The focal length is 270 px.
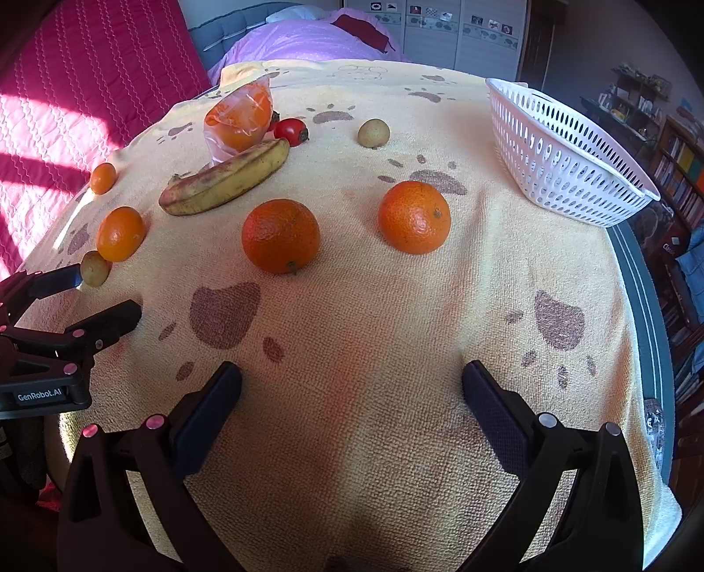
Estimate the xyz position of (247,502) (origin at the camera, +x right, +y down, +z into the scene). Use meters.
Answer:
(-0.039, 0.083, 0.075)

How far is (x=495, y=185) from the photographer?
0.618ft

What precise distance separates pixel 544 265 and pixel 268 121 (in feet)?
0.757

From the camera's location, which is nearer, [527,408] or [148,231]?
[527,408]

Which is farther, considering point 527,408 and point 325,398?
point 325,398

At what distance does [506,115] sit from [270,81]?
0.441 m

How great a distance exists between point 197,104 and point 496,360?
1.795 ft

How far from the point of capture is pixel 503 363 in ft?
0.367

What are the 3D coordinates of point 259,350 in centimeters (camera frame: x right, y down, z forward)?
(-4.0, 2.8, 11.4)

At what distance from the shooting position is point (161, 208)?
181 millimetres

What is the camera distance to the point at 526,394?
0.102 meters

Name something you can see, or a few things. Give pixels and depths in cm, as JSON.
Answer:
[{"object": "banana", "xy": [225, 178], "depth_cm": 16.3}, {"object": "white basket", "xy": [568, 176], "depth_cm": 12.2}, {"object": "paw-print towel", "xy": [352, 352], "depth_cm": 11.4}]

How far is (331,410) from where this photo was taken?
99 mm

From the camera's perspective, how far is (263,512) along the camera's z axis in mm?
73

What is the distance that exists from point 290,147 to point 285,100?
5.68 inches

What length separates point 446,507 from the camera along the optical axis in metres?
0.073

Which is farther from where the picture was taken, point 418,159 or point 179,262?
point 418,159

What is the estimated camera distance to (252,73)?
42.5 cm
